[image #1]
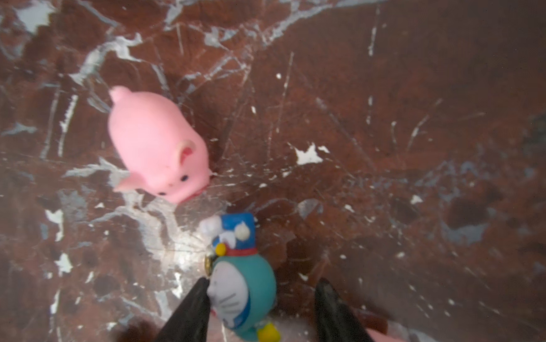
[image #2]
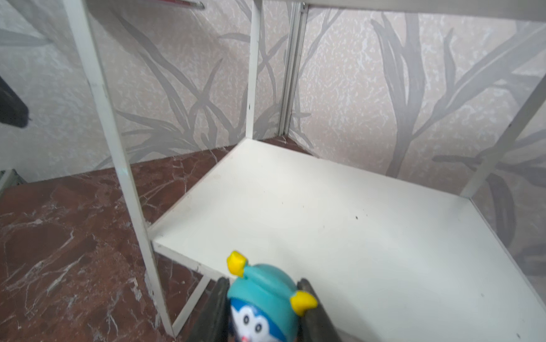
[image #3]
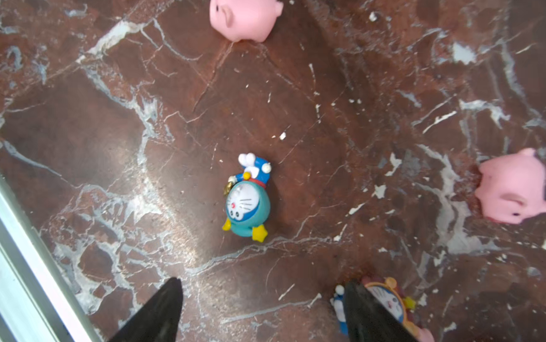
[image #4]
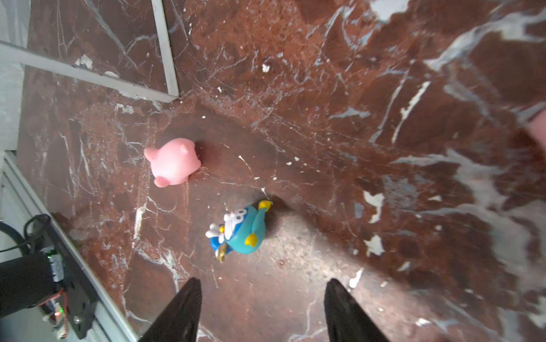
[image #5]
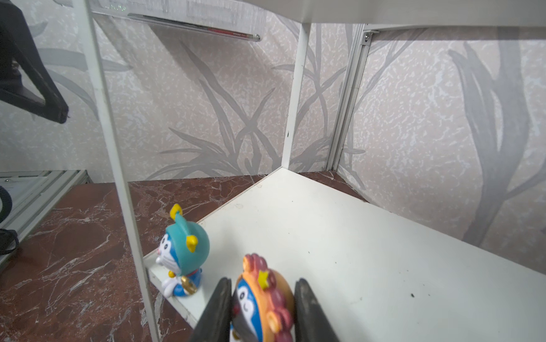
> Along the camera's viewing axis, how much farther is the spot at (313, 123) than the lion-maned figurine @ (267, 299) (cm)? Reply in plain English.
Estimated 59.6 cm.
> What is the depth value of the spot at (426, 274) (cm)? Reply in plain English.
Close to 17.1 cm.
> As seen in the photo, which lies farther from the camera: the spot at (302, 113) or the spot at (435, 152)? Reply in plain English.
That's the spot at (302, 113).
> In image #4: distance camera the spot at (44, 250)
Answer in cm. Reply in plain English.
The camera is 29.2 cm from the spot at (44, 250).
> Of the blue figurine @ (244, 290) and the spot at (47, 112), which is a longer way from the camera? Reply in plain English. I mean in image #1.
The spot at (47, 112) is further.
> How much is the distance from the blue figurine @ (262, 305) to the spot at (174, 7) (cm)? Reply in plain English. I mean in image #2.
Somewhere around 59.8 cm.
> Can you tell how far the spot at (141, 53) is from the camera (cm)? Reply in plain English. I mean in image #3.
The camera is 14.8 cm from the spot at (141, 53).
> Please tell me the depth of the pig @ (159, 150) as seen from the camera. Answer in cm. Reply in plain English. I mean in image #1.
About 7.8 cm.
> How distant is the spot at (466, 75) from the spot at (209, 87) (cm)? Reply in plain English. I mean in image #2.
I'd say 55.9 cm.
